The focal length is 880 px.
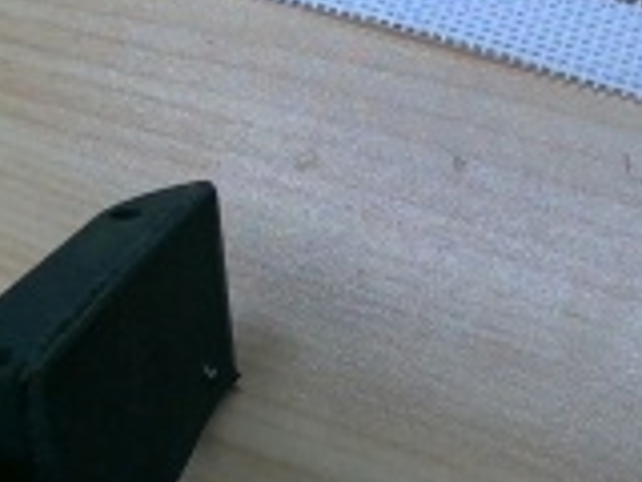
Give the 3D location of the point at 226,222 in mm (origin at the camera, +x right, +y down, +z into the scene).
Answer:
(-11, -2, 116)

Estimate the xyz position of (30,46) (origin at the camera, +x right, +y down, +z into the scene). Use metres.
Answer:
(-0.040, -0.028, 0.133)

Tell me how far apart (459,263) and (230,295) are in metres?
0.03

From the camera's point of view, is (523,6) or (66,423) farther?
(523,6)

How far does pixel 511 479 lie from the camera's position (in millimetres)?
96

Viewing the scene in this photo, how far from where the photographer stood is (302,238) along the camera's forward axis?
4.43 inches

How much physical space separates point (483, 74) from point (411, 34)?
1.2cm

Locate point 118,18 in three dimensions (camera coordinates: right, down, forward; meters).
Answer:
(-0.028, -0.032, 0.132)

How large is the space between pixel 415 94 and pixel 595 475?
5.5 centimetres

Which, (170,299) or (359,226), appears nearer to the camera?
(170,299)

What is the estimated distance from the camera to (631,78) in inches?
4.43

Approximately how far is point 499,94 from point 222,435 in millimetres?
55

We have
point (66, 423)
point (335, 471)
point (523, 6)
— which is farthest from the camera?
point (523, 6)

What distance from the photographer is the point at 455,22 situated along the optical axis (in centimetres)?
12.2

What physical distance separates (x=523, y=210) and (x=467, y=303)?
0.046 feet

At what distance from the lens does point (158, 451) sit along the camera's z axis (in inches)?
3.13

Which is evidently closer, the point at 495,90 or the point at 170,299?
the point at 170,299

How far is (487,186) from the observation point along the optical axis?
0.363ft

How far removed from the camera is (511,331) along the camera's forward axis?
10.2 centimetres

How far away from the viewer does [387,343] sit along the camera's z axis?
105mm

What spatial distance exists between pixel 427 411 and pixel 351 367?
1.0 centimetres

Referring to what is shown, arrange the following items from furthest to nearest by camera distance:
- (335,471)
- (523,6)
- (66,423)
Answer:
(523,6), (335,471), (66,423)

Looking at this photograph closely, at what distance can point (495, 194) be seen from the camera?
0.360ft
